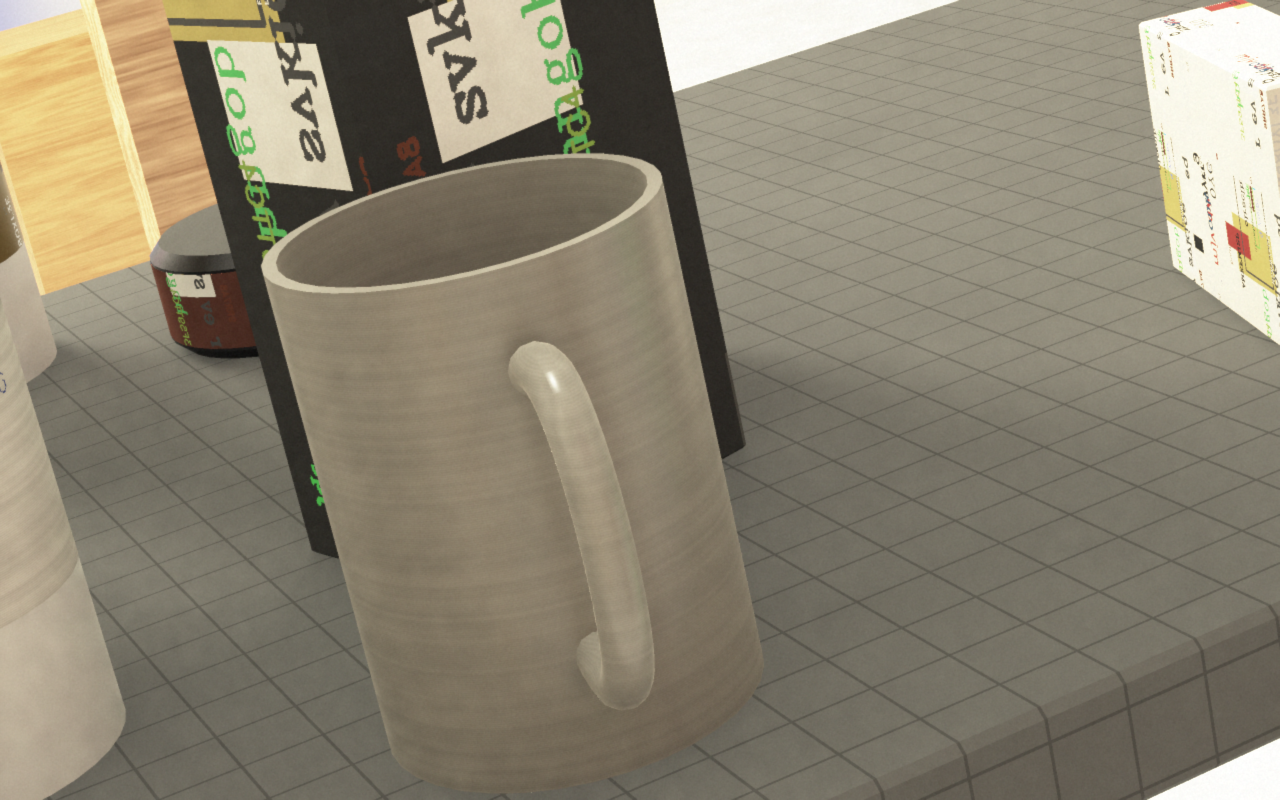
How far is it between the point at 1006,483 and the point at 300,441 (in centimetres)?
17.3

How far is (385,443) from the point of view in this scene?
0.50m

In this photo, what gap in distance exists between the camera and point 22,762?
564 millimetres

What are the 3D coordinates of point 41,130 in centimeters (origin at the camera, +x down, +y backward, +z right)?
(-37.9, -370.6, -84.1)

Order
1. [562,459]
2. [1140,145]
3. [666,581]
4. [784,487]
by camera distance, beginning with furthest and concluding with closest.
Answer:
[1140,145] > [784,487] > [666,581] > [562,459]

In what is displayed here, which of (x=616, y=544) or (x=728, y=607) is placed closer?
(x=616, y=544)

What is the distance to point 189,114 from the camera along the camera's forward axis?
2.58 meters

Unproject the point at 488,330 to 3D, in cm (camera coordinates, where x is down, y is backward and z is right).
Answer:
(-1.3, -49.1, -2.8)

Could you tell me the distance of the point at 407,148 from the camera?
0.59 meters

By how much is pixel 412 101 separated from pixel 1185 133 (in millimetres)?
221

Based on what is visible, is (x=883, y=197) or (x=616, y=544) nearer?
(x=616, y=544)

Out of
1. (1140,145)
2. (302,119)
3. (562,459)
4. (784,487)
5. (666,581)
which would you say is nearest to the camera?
(562,459)

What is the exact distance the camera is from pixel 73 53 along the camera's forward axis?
12.143 feet

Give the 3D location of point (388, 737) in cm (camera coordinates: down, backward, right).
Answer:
(7.1, -55.1, -5.3)

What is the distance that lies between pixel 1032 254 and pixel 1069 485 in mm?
174

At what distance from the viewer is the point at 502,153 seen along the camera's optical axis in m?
0.61

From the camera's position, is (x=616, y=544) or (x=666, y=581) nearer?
(x=616, y=544)

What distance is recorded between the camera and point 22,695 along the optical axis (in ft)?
1.84

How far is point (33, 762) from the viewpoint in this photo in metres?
0.56

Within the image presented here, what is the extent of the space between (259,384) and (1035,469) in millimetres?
281

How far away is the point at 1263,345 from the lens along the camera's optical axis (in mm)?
668

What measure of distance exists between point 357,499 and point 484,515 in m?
0.03

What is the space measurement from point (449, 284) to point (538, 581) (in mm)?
62
